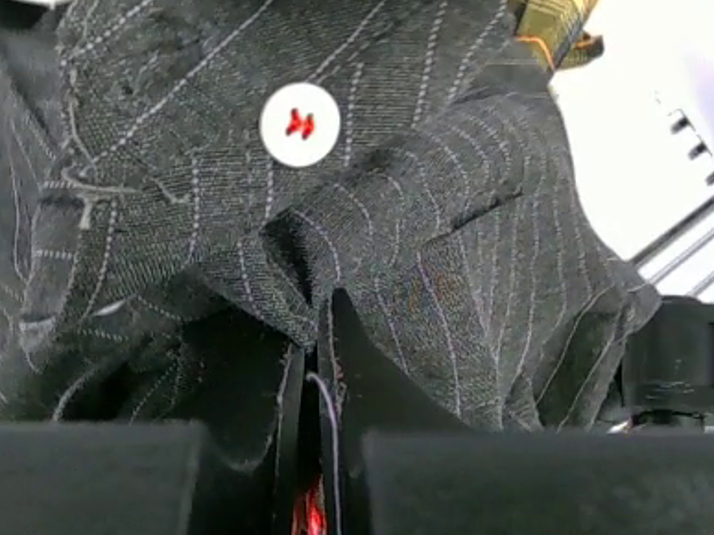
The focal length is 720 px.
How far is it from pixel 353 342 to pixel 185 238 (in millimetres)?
30

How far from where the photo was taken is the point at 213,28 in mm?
114

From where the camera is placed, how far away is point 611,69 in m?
0.670

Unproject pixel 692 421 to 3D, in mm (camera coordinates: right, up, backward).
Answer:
(202, -92, -448)

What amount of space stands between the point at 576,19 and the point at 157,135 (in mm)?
403

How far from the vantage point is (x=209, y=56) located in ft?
0.375

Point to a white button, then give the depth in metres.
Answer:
[297,124], 0.120 metres

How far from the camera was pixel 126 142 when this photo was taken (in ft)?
0.363

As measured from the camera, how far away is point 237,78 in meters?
0.116

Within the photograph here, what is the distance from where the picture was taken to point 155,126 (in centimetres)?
11.2

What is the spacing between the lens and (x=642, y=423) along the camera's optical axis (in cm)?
46.1

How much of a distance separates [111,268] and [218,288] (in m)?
0.017

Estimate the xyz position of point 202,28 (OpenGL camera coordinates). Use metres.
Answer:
(-0.025, 0.039, -0.114)

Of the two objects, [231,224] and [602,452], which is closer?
[602,452]

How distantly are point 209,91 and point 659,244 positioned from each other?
601 millimetres

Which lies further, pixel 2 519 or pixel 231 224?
pixel 231 224

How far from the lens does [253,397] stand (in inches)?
3.53
